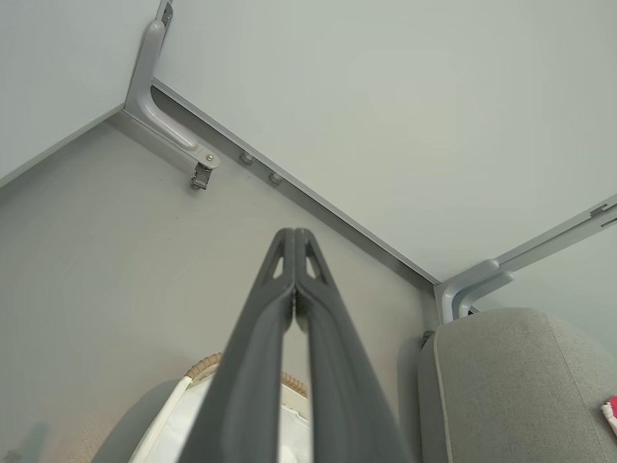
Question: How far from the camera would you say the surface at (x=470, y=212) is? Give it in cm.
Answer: 81.8 cm

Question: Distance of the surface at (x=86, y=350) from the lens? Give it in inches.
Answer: 16.3 in

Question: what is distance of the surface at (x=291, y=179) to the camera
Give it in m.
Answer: 0.845 m

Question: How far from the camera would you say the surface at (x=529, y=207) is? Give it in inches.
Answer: 30.8 in

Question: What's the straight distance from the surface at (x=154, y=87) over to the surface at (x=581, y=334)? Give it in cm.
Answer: 108.7 cm

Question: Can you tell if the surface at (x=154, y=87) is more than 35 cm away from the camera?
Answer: yes

